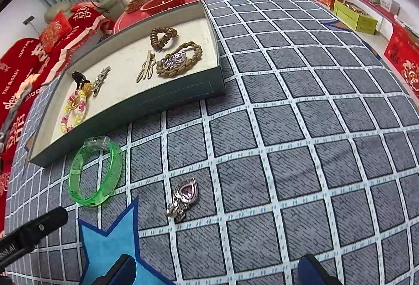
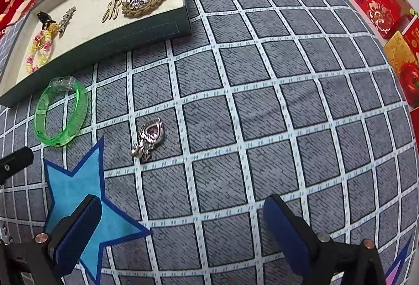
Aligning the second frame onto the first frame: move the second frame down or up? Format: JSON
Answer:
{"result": "down"}
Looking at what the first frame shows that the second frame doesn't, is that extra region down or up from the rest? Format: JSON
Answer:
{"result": "up"}
